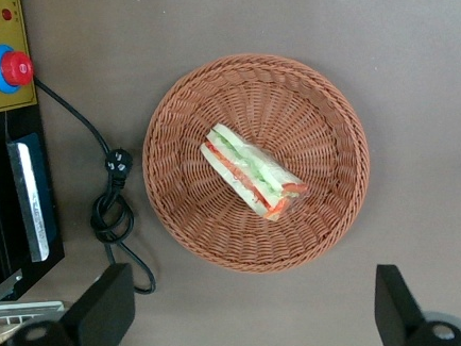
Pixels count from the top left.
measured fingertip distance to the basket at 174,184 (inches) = 16.9
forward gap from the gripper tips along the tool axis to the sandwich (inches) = 12.7
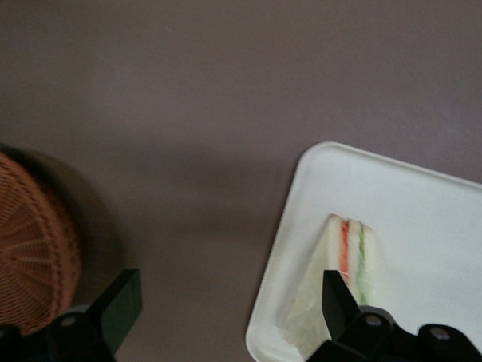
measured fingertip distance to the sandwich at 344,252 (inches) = 7.1
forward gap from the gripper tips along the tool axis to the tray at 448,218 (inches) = 6.0
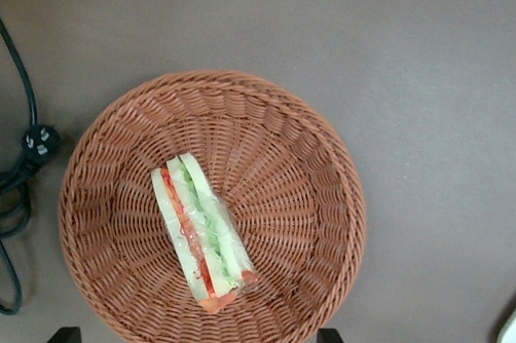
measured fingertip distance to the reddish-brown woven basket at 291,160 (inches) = 10.5
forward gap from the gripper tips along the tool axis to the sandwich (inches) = 6.8
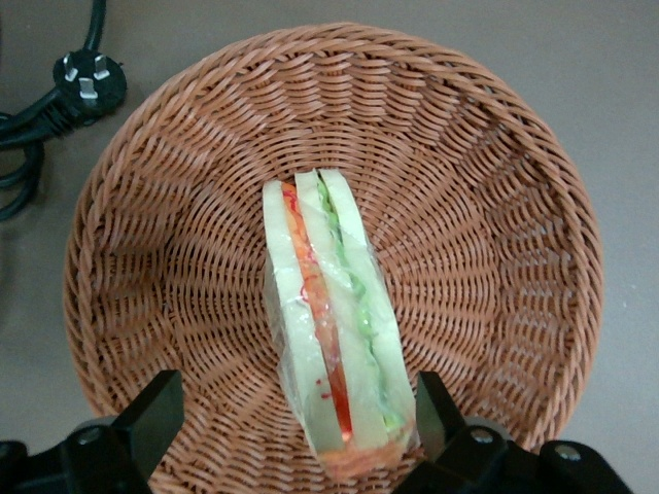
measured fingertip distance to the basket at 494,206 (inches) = 6.4
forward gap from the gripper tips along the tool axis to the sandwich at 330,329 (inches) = 0.4
